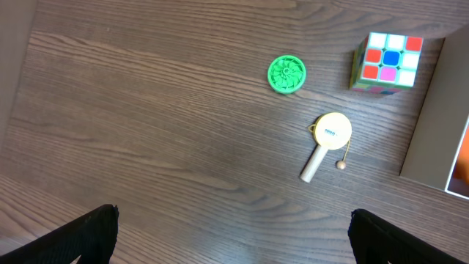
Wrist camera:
Measured from the fingertips, the cream paddle toy at (331,129) is 26cm away.
The distance between the lens and the round green toy at (287,69) is 32cm.
The arm's lateral step to align the jaws with the round green toy at (287,69) is 7cm to the right.
The colour cube at (386,56) lies ahead of the gripper tips, along the gripper axis, by 21cm.
The axial distance from the jaws to the handle at (319,152) is 20cm.
Taken left-right from the claw, the colour cube at (386,56) is located 17cm to the right.
